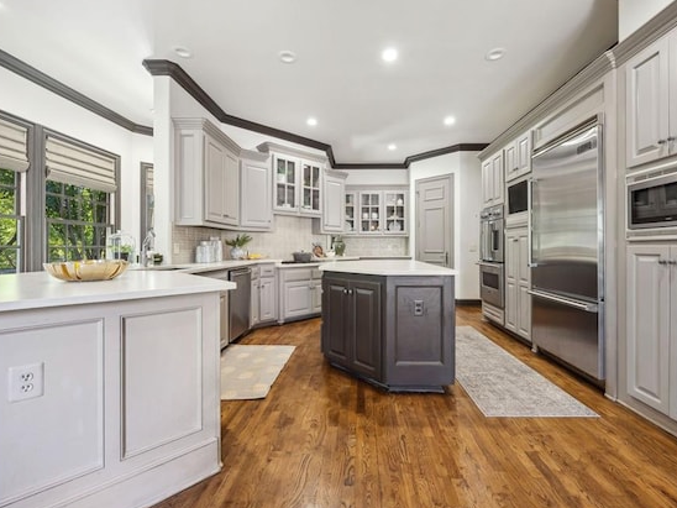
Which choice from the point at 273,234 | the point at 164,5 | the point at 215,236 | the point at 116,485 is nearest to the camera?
the point at 116,485

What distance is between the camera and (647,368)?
6.23ft

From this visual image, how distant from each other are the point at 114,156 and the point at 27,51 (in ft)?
5.29

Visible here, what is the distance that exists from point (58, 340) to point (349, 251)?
19.7ft

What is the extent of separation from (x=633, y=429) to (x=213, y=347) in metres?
2.41

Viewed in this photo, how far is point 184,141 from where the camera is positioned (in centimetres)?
354

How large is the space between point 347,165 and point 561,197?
4854mm

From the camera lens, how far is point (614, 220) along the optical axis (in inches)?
85.6

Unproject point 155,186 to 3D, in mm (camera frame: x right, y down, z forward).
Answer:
(-1797, -671, 3432)

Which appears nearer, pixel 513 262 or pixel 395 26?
pixel 395 26

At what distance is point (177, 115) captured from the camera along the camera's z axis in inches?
139

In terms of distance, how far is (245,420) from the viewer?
213 centimetres

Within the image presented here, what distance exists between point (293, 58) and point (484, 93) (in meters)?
2.21

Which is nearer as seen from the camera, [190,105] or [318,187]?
[190,105]

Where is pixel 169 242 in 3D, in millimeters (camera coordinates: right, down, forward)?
(-1678, -112, 3477)

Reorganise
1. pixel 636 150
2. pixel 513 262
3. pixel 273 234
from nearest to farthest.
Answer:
pixel 636 150
pixel 513 262
pixel 273 234

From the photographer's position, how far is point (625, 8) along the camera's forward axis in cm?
210

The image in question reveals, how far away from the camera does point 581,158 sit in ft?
7.98

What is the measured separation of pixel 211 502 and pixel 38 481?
61 centimetres

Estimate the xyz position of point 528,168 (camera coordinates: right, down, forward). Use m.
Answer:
(1.94, -0.87, 3.30)

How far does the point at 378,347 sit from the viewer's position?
2483mm

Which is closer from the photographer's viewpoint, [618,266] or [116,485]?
[116,485]

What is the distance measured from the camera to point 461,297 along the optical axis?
587cm
